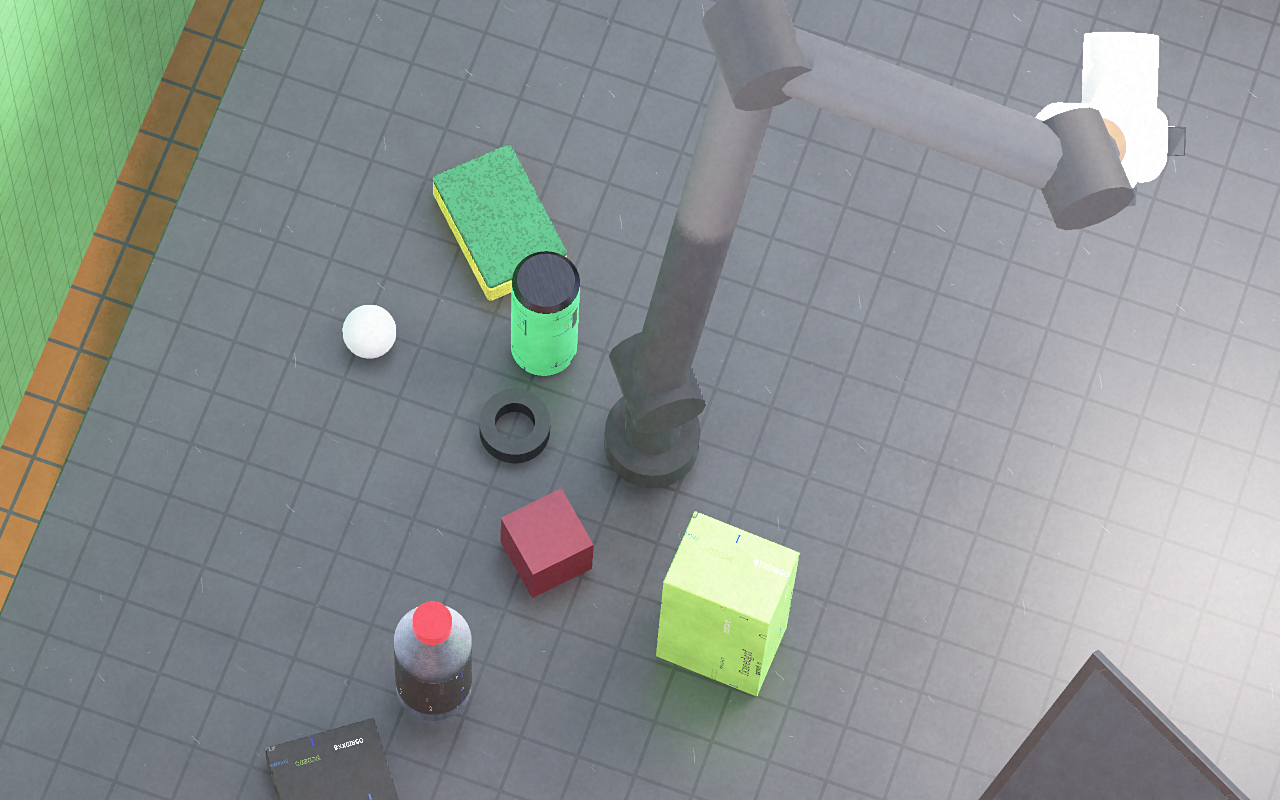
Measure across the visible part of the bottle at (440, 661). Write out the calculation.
Physical span ≈ 5.7 cm
Edges: (395, 661), (471, 661)
Span in the image = 471 − 395 = 76 px
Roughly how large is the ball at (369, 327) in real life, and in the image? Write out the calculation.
Physical span ≈ 4.1 cm
Edges: (369, 305), (369, 357)
Span in the image = 357 − 305 = 52 px
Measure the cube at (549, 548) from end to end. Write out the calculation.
Physical span ≈ 6.7 cm
Edges: (528, 505), (565, 580)
Span in the image = √((565 − 528)² + (580 − 505)²) = 84 px
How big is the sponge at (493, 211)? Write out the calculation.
Physical span ≈ 9.5 cm
Edges: (468, 161), (519, 261)
Span in the image = √((519 − 468)² + (261 − 161)²) = 112 px
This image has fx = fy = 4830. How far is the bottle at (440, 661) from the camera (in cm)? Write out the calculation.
Distance = focal length × physical span / span in the image = 4830 × 5.7 / 76 = 362.2 cm
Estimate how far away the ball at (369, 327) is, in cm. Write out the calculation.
Distance = focal length × physical span / span in the image = 4830 × 4.1 / 52 = 380.8 cm
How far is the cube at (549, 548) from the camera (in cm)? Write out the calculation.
Distance = focal length × physical span / span in the image = 4830 × 6.7 / 84 = 385.2 cm
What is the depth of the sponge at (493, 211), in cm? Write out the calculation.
Distance = focal length × physical span / span in the image = 4830 × 9.5 / 112 = 409.7 cm
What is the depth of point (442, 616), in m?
3.624
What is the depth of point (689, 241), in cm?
345.4
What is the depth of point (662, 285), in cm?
354.0
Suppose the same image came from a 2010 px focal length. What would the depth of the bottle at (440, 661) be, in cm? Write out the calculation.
Distance = focal length × physical span / span in the image = 2010 × 5.7 / 76 = 150.8 cm
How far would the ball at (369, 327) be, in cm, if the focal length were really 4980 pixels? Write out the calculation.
Distance = focal length × physical span / span in the image = 4980 × 4.1 / 52 = 392.7 cm
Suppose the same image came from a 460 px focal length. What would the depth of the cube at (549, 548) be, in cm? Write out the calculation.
Distance = focal length × physical span / span in the image = 460 × 6.7 / 84 = 36.7 cm
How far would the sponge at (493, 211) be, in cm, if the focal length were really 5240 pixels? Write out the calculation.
Distance = focal length × physical span / span in the image = 5240 × 9.5 / 112 = 444.5 cm
